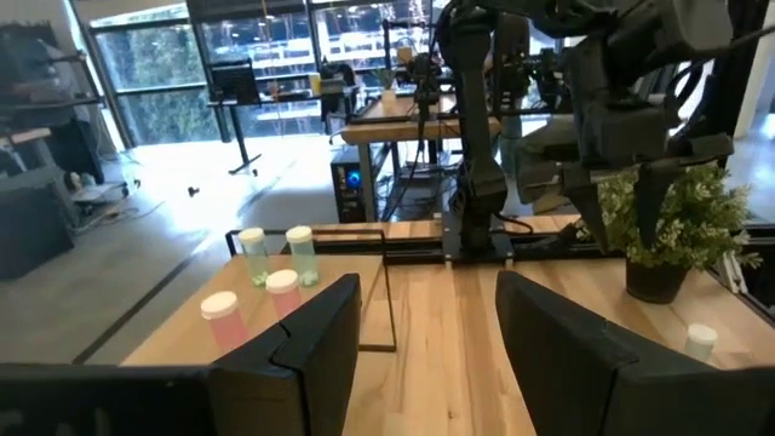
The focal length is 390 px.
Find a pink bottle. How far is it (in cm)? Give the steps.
Pixel: (219, 304)
Edges: (211, 327), (239, 313)
Size in pixels = √((239 - 211)² + (327 - 313)²) = 31 px
Real size ≈ 2.3 cm
Depth = focal length × real size / size in pixels = 390 × 2.3 / 31 = 28.9 cm
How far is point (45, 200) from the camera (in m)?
2.880
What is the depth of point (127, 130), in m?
4.672
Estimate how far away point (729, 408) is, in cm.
4.0
